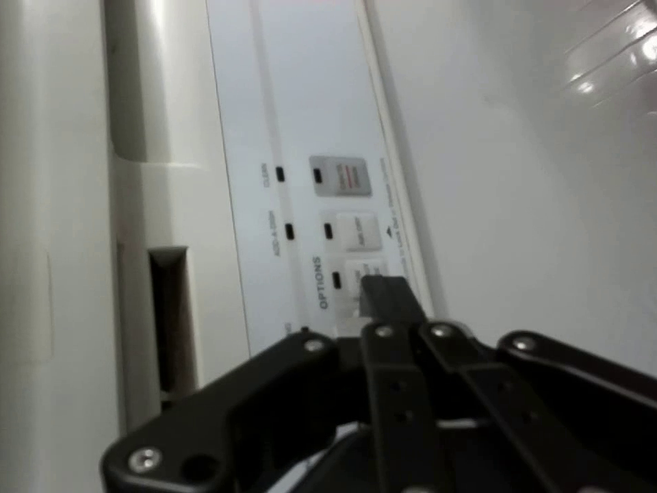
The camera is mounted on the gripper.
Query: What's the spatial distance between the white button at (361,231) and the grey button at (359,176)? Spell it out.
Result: two centimetres
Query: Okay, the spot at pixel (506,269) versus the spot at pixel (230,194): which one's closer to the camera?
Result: the spot at pixel (230,194)
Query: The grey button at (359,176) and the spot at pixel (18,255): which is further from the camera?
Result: the grey button at (359,176)
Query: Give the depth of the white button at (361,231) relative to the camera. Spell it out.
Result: nineteen centimetres
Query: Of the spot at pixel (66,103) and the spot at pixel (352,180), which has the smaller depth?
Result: the spot at pixel (66,103)
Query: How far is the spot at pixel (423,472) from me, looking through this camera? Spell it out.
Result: seven centimetres
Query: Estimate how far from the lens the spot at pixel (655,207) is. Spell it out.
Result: thirty-eight centimetres
